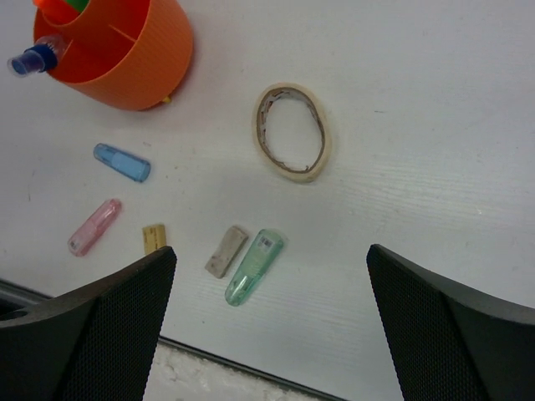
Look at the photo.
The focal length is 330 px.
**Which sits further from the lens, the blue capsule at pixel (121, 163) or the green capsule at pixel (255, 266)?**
blue capsule

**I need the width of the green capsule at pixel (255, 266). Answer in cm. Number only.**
2.5

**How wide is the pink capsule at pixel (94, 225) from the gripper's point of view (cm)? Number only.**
2.6

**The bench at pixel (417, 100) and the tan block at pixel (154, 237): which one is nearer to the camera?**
bench

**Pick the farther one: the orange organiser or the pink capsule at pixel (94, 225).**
pink capsule

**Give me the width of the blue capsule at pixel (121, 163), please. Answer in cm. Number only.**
2.7

